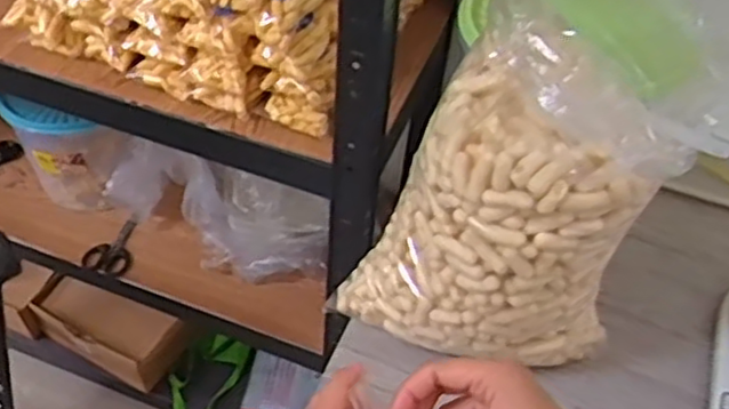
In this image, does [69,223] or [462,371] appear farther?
[69,223]

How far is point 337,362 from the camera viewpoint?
719mm

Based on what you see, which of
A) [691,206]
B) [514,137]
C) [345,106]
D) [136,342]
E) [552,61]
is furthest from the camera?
[136,342]

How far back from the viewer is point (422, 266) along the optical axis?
2.043 feet

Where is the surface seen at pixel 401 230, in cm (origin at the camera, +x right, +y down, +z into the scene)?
(3.0, 2.2, 64.7)

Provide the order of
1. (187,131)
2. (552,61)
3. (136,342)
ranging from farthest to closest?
1. (136,342)
2. (187,131)
3. (552,61)

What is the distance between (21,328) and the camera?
4.677ft

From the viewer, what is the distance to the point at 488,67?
1.878 ft

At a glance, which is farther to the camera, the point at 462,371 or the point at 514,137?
the point at 514,137

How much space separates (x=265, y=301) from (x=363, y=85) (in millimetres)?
493

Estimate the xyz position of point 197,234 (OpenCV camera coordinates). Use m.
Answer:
(-0.253, 0.046, 1.130)

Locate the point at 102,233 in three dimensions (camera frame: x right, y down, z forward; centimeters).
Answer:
(-40.7, 4.5, 115.1)

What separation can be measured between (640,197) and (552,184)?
6.8 cm

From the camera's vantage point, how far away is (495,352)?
64.5 centimetres

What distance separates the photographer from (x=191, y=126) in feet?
2.559

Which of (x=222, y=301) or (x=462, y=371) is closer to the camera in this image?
(x=462, y=371)

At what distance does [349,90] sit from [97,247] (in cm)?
61.0

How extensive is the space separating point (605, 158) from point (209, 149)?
1.391 feet

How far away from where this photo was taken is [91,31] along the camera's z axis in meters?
0.786

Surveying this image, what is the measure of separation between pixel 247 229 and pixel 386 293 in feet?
1.541

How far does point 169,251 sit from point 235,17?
1.628ft

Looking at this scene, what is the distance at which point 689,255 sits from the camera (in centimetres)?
81.8

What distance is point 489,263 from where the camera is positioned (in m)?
0.572
